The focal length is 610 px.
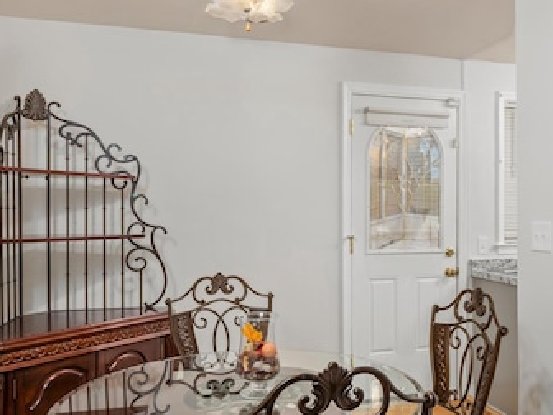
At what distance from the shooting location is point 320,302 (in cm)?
392

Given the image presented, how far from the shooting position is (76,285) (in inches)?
141

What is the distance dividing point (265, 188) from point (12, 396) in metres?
1.81

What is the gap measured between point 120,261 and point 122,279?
0.20 metres

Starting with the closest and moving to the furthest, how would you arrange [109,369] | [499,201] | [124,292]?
[109,369], [124,292], [499,201]

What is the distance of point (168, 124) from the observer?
12.2 feet

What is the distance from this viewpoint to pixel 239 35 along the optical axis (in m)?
3.76

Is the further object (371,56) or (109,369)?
(371,56)

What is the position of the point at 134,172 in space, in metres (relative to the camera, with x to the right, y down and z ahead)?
(-0.81, -0.20, 3.66)

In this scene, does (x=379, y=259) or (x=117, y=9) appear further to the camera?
(x=379, y=259)

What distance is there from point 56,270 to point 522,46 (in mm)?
2700

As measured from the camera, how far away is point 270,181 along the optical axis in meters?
3.87

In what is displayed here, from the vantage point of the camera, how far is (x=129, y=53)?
3681 millimetres

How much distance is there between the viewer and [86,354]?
2957mm

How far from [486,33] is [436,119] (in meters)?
0.72

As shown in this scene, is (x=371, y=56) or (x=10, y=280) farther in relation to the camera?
(x=371, y=56)

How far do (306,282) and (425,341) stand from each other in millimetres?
940

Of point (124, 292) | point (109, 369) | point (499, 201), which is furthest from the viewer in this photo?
point (499, 201)

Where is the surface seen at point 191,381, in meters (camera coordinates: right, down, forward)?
(-0.31, 0.64, 2.27)

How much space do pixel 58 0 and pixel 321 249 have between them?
202 cm

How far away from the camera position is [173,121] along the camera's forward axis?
147 inches

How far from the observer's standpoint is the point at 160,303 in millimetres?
3655

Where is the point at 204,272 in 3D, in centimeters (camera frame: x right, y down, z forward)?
(-43, 40, 376)
